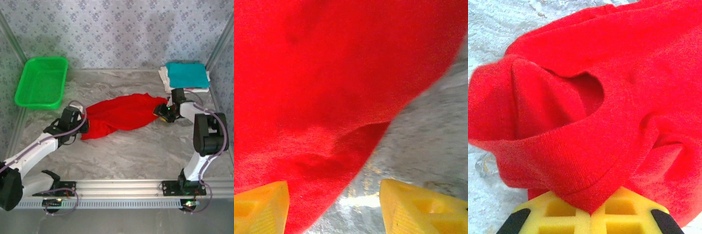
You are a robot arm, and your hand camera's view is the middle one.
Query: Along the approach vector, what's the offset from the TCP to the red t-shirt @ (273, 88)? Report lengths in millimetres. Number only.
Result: 41
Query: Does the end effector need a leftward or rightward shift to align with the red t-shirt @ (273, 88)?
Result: left
